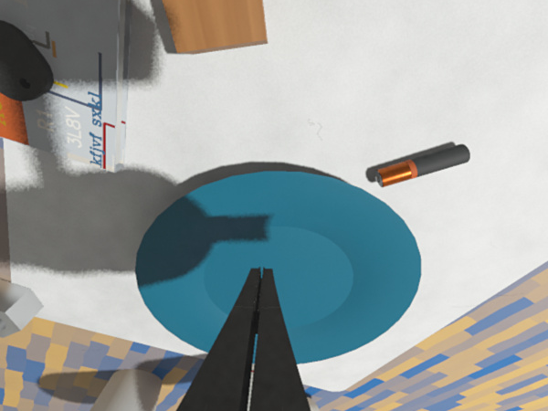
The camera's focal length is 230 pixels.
the plate at [309, 248] vs the nut at [8, 308] closer to fingers - the plate
the battery at [423, 165] horizontal side vs hand - right
distance from fingertips to the key at [15, 62] - 134 mm
the battery at [423, 165] ahead of fingertips along the approach axis - 47 mm
left/right shift for the spot at [63, 148] - left 101 mm
fingertip distance (the spot at [542, 212]) - 183 mm
